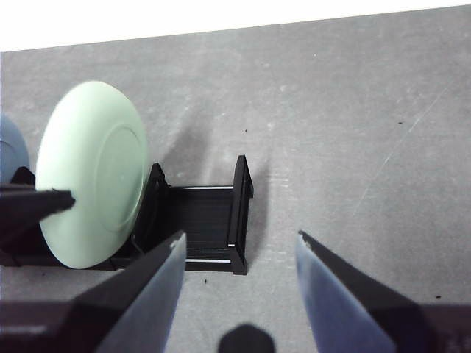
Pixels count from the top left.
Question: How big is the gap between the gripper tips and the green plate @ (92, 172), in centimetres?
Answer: approx 20.4 cm

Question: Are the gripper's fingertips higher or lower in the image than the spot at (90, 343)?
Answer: higher

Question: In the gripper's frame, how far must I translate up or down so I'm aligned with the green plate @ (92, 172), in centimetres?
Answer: down by 3.0 cm

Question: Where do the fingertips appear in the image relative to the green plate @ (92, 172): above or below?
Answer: below

